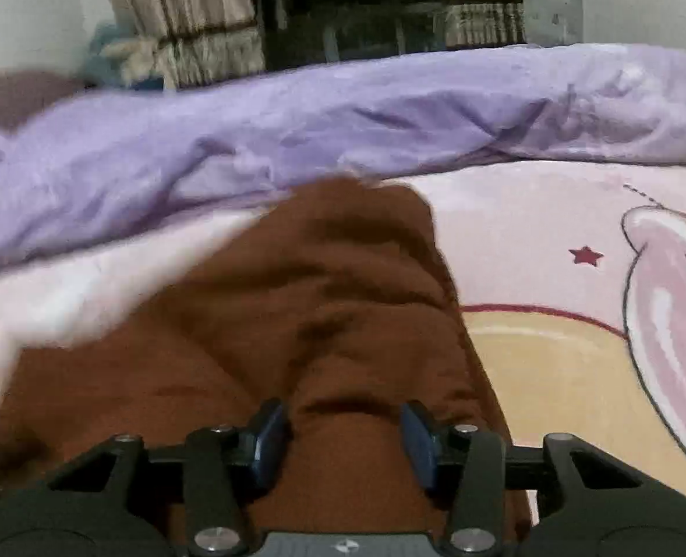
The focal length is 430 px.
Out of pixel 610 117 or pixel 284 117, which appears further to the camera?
pixel 284 117

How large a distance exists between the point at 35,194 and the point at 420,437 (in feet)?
2.207

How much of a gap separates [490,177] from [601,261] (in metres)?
0.163

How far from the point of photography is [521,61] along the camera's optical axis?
57.6 centimetres

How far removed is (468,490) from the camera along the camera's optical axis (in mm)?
69

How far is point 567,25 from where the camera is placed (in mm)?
1845

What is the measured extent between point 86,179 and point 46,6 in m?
2.456

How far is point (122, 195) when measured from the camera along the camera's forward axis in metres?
0.483

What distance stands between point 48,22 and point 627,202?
2.921 m

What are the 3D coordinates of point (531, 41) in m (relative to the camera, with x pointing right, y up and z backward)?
(1.048, 1.374, -2.063)

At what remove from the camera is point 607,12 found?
5.116 ft

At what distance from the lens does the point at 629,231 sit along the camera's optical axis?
28.9 centimetres

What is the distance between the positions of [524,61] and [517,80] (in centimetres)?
11.1

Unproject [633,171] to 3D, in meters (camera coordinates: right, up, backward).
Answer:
(0.300, 0.118, -0.376)

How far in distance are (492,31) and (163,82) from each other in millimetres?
1869

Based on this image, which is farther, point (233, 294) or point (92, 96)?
point (92, 96)

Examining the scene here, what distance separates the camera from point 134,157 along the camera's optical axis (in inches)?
21.71

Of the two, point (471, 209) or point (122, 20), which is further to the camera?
point (122, 20)

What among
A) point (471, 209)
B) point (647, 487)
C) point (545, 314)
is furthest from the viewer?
point (471, 209)

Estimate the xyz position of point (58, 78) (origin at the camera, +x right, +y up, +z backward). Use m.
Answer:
(-1.460, 1.068, -1.744)

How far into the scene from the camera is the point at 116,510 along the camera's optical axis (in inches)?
2.27

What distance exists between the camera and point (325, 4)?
2752mm

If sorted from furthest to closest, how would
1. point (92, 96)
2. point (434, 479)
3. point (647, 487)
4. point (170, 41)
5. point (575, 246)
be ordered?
point (170, 41)
point (92, 96)
point (575, 246)
point (434, 479)
point (647, 487)
